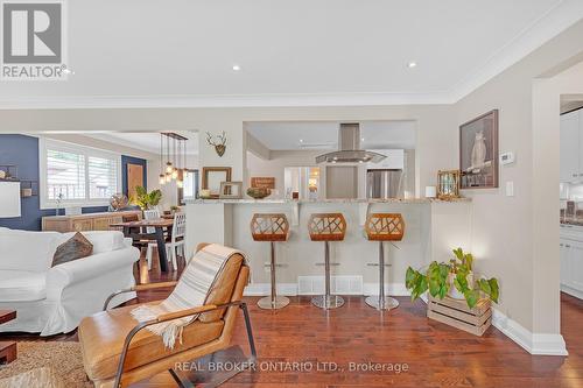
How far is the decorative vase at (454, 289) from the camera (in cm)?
277.9
